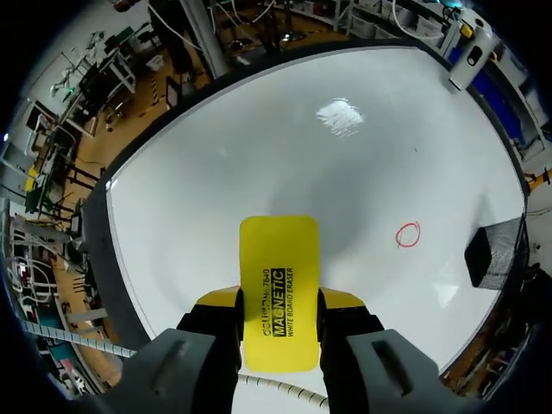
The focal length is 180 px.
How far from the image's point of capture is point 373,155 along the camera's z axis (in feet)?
0.612

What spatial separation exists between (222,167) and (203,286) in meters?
0.137

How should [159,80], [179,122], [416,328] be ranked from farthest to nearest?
[159,80] > [179,122] > [416,328]

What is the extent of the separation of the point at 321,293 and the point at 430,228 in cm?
17.3

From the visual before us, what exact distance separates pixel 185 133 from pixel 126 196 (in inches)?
5.47

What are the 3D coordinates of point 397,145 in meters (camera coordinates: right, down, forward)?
(0.149, -0.084, 0.187)

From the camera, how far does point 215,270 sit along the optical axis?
0.176 m

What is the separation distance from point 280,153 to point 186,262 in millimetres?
164

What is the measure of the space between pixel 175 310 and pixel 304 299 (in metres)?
0.176

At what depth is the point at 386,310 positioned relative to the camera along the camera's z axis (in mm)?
149

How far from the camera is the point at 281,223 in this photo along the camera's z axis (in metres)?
0.101

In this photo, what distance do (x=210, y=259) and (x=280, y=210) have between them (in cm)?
9.1

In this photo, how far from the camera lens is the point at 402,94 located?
0.205 meters

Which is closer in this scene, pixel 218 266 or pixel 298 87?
pixel 218 266

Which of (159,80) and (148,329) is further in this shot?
(159,80)

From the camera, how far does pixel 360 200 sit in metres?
0.178

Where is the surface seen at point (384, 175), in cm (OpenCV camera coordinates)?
(11.8, -4.1, 18.1)

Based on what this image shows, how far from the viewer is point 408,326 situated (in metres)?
0.140

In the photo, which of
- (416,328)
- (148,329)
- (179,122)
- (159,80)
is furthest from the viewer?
(159,80)

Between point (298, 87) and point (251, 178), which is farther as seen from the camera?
point (298, 87)

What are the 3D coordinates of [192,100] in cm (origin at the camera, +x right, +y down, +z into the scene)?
(-14.7, -18.5, 23.8)

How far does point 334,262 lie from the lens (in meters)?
0.168

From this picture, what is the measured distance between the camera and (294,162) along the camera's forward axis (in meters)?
0.193
